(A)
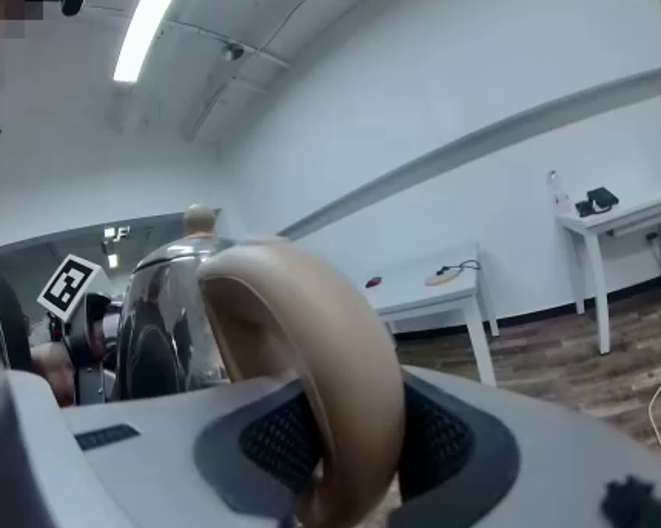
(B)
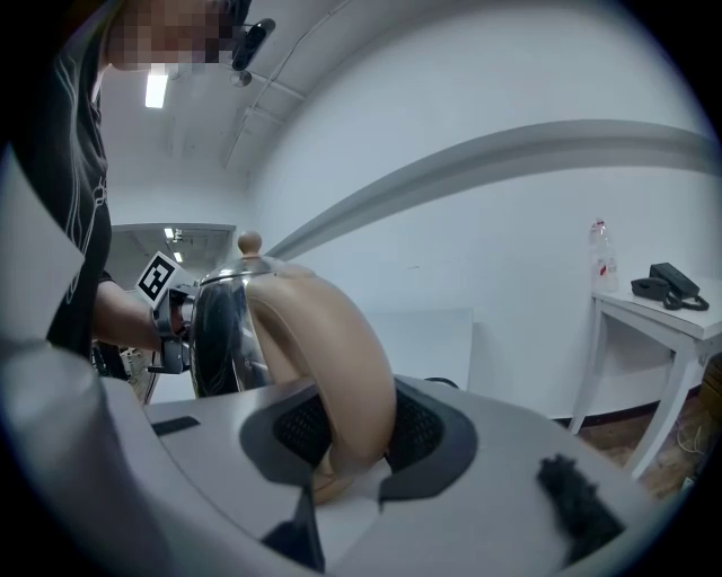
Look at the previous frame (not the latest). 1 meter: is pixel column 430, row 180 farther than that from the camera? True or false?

True

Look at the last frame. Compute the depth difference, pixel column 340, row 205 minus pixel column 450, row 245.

About 0.3 meters

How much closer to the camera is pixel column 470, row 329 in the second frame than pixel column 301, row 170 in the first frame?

1.7 meters

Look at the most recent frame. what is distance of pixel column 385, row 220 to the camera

About 1.0 meters

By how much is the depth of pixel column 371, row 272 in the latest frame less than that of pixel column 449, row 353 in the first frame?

0.5 meters

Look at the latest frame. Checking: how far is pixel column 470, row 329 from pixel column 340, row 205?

About 1.0 meters

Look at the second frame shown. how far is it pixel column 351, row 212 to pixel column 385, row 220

About 0.3 meters

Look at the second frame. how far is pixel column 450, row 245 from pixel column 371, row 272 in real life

About 0.5 meters

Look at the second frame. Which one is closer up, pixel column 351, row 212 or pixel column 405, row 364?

Pixel column 405, row 364

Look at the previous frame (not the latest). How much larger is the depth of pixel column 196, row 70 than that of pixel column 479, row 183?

About 0.4 meters

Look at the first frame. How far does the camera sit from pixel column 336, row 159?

About 1.9 meters

